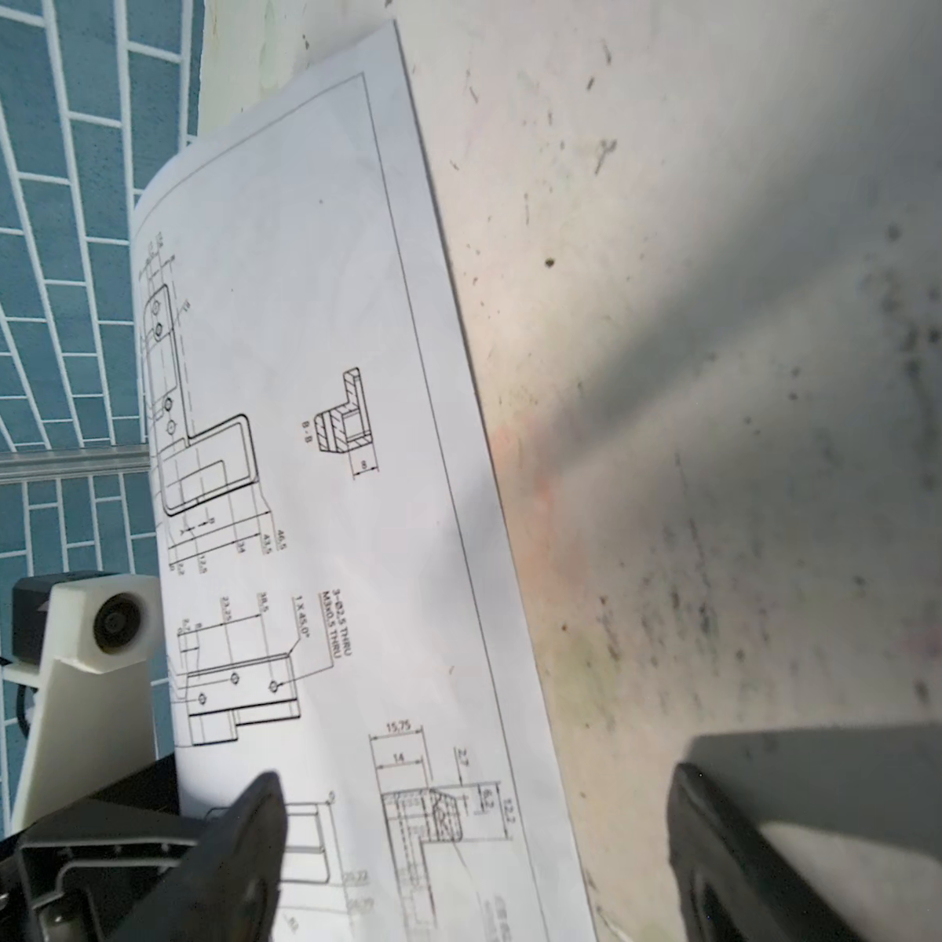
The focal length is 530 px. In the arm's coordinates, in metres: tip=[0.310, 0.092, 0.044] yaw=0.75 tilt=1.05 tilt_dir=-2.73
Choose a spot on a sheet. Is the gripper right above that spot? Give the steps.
Sheet: pixel (314, 530)
Where the gripper would land: (594, 732)
Offset right in the picture ≈ -0.063 m
Offset up in the picture ≈ 0.032 m
Picture right, in the arm's axes = (cos(yaw), sin(yaw)) = (cos(0.75), sin(0.75)) = (0.732, 0.682)
Picture up, in the arm's axes = (-sin(yaw), cos(yaw)) = (-0.682, 0.732)
Move = offset right · picture right + offset up · picture up = -0.063 · (0.732, 0.682) + 0.032 · (-0.682, 0.732) = (-0.068, -0.020) m
Goal = tip + move = (0.310, 0.092) + (-0.068, -0.020) = (0.242, 0.072) m
Distance to move = √((-0.068)² + (-0.020)²) = 0.071 m
Lined up (within 0.02 m)? 0.071 ≥ 0.02, so no
